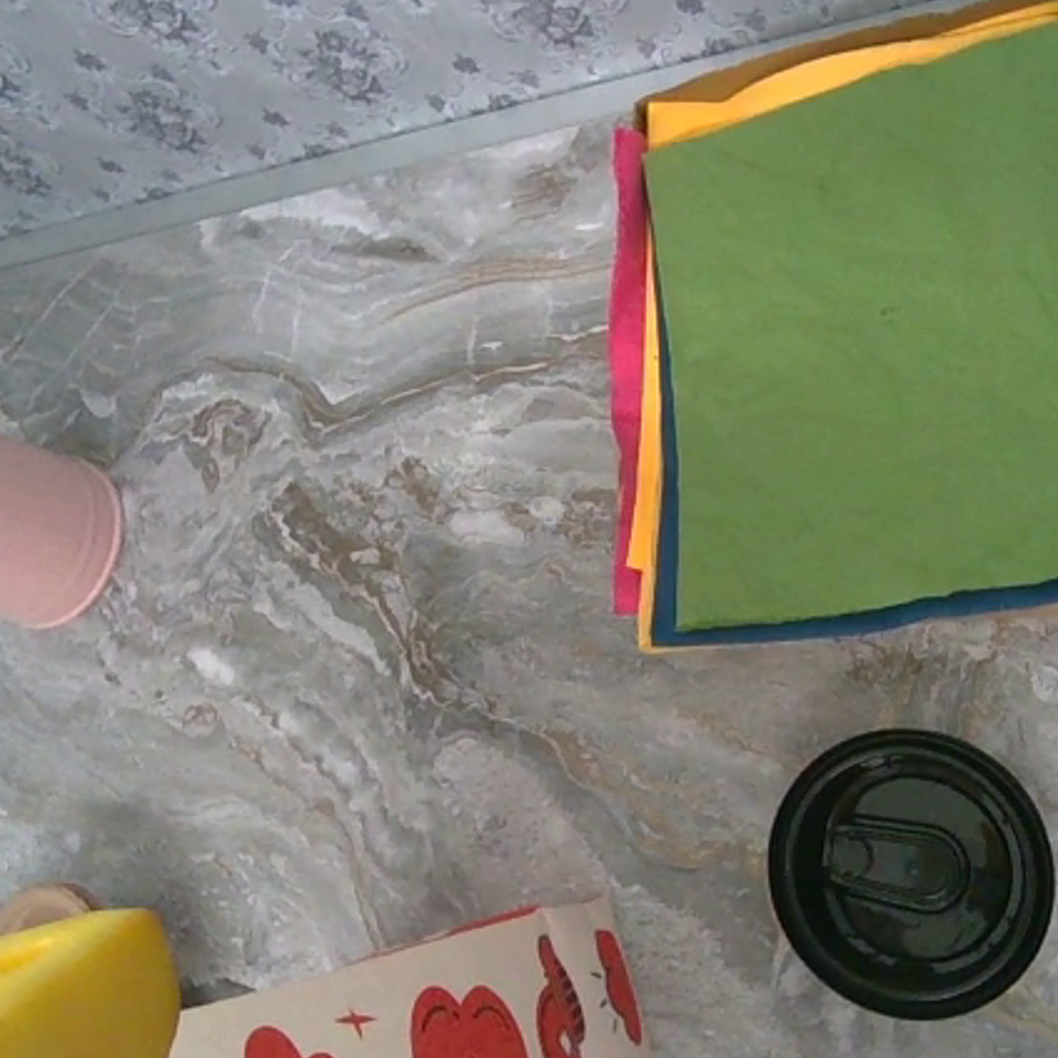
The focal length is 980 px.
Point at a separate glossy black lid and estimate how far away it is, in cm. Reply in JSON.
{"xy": [909, 854], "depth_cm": 32.7}
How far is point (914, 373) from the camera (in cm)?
32.4
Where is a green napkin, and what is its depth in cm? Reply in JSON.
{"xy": [986, 343], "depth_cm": 31.8}
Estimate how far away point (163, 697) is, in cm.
47.8
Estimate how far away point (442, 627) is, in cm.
43.2
